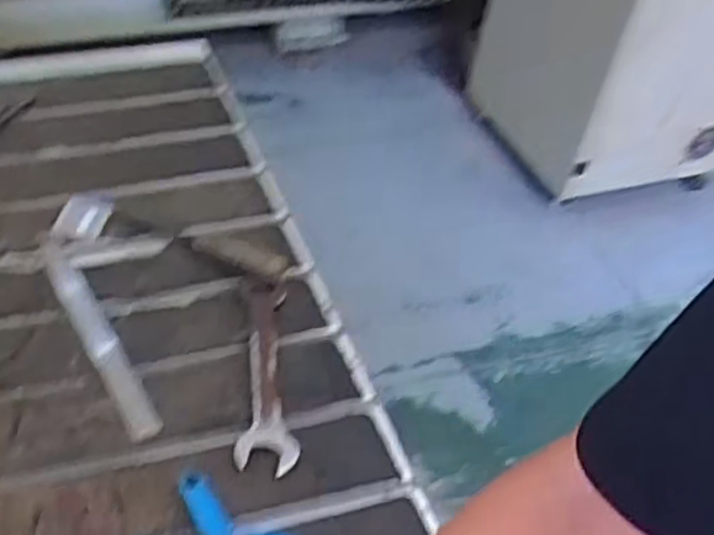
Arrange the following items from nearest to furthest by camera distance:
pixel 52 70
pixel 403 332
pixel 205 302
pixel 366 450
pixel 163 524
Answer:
1. pixel 163 524
2. pixel 366 450
3. pixel 205 302
4. pixel 52 70
5. pixel 403 332

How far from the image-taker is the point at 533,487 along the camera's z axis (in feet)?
1.35

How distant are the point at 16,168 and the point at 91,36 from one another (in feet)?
4.96

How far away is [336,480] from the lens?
716mm

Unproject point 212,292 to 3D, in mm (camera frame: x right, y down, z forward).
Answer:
(-161, 30, 878)

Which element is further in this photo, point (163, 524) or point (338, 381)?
point (338, 381)

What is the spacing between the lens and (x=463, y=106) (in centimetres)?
242.1

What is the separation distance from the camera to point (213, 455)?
0.72 m

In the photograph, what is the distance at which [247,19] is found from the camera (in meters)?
2.39

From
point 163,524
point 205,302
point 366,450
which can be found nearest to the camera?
point 163,524

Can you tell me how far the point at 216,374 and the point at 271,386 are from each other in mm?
60

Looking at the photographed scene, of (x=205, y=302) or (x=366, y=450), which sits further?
(x=205, y=302)

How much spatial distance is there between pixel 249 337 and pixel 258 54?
5.853ft

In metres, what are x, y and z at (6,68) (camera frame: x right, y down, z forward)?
(-0.500, -0.279, 1.139)

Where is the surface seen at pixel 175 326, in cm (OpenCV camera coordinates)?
(-19.3, 6.3, 83.2)

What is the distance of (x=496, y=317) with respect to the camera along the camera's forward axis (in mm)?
2013

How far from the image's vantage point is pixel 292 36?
2.52 m

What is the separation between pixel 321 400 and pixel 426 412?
0.99 m

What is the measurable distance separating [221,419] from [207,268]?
7.94 inches

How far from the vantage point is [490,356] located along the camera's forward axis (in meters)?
1.89

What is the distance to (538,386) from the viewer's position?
1.84 m

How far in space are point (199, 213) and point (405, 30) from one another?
1796 mm

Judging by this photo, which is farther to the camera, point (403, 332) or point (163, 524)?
point (403, 332)
